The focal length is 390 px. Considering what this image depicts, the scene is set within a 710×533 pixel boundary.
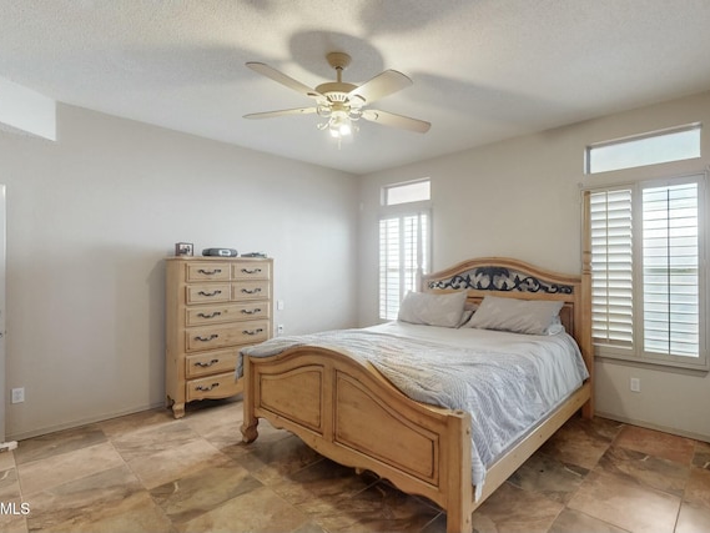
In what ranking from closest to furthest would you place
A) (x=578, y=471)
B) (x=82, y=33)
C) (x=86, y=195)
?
(x=82, y=33), (x=578, y=471), (x=86, y=195)

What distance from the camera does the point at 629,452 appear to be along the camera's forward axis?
2973mm

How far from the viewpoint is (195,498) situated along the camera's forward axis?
7.52 ft

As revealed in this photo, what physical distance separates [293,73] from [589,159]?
2.91 metres

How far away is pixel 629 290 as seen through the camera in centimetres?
348

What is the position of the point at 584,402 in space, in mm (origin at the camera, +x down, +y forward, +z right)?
(1221, 3557, 2056)

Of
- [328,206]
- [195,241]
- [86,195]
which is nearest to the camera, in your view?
[86,195]

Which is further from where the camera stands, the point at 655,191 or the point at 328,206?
the point at 328,206

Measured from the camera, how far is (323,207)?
17.4ft

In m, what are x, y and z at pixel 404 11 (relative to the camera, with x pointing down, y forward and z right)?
(-1.39, 2.13, 0.27)

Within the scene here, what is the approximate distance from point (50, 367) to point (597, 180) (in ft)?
16.7

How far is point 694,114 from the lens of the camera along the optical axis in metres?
3.22

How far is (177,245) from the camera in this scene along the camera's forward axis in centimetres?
378

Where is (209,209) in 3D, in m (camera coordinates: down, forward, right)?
(-0.62, 4.15, -1.59)

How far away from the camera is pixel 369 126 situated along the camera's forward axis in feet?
12.6

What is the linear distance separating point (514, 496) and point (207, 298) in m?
2.90

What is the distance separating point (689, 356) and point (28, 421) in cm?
535

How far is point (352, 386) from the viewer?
2.33m

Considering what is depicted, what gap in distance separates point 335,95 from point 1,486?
3225 millimetres

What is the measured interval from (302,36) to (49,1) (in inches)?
53.0

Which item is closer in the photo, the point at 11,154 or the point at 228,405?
the point at 11,154

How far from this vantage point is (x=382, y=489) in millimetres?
2422

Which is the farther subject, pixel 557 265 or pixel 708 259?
pixel 557 265
